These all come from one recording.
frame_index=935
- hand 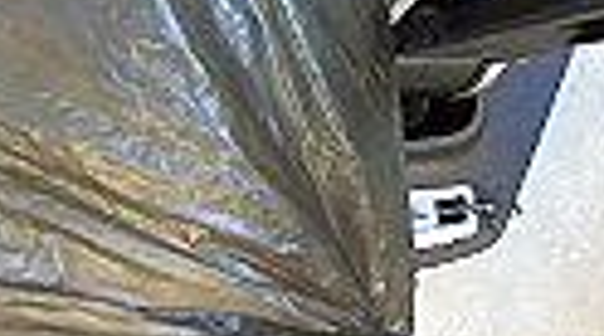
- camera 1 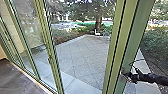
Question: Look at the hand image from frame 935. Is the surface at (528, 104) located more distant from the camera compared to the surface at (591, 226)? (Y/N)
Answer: N.

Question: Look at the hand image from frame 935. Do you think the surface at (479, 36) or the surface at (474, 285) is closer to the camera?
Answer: The surface at (479, 36).

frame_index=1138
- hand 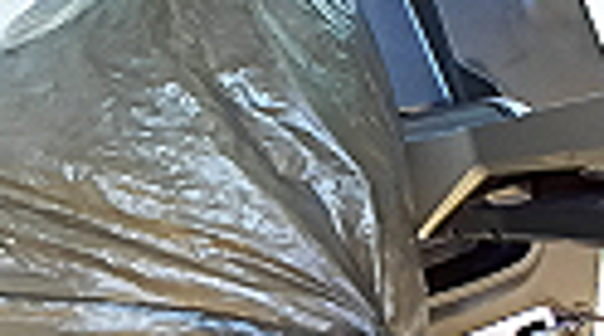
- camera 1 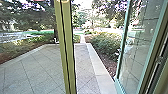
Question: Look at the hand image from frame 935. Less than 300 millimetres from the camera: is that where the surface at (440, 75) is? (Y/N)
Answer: N.

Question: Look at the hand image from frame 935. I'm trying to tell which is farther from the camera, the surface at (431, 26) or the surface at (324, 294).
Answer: The surface at (431, 26).

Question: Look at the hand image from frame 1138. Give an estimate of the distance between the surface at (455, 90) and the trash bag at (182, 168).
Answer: 448 millimetres.

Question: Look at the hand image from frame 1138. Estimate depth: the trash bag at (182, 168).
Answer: 131 millimetres.

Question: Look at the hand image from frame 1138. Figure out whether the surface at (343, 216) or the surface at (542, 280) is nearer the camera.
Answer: The surface at (343, 216).

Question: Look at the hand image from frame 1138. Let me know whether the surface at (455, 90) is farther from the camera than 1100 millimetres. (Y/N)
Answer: N.

